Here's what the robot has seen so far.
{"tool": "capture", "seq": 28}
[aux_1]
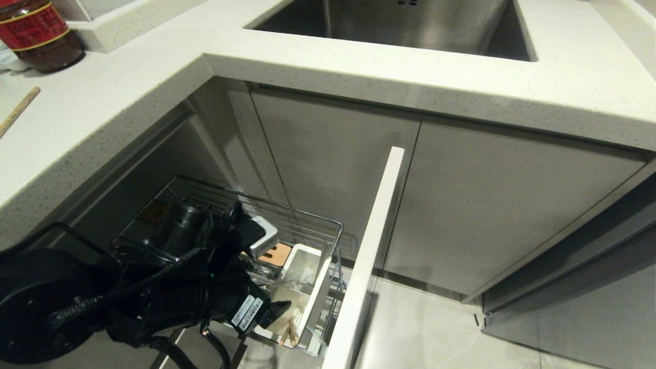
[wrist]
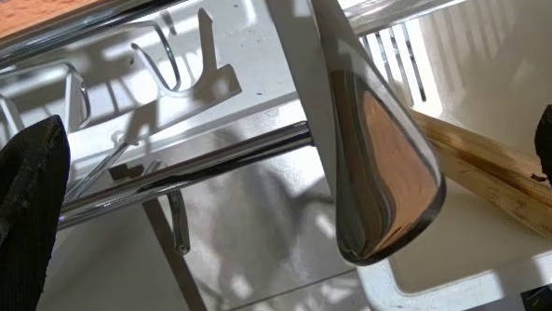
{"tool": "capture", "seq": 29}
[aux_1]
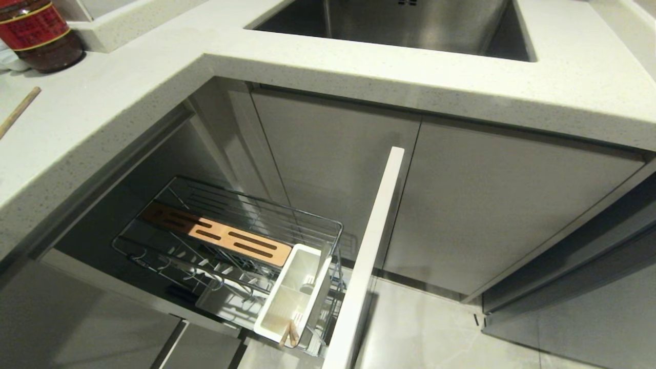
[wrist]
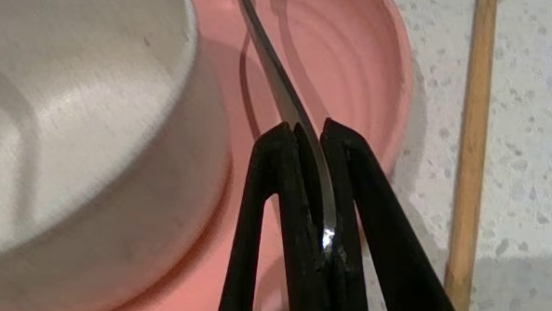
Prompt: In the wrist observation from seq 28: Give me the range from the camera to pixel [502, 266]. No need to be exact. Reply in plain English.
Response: That's 15 cm.

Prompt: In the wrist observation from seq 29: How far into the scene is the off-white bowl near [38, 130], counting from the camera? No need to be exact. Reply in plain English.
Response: It's about 22 cm away.

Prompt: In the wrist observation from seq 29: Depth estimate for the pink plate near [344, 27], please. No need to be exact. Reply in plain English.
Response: 21 cm.

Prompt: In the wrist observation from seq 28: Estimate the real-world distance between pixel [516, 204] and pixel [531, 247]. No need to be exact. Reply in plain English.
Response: 2 cm

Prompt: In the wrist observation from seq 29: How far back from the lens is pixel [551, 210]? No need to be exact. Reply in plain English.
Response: Close to 17 cm.

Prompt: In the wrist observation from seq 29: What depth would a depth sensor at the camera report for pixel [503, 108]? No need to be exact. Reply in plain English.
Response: Pixel [503, 108] sits about 19 cm away.

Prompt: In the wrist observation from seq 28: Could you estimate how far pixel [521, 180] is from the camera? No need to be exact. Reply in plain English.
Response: Roughly 18 cm.

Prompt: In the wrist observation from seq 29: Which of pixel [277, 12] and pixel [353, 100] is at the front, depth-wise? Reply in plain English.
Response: Pretty sure it's pixel [353, 100].

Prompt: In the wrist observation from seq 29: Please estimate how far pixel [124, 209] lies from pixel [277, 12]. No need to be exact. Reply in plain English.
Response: roughly 12 cm

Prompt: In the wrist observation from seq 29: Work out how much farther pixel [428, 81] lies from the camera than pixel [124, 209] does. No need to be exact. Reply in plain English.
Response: Around 7 cm, I think.

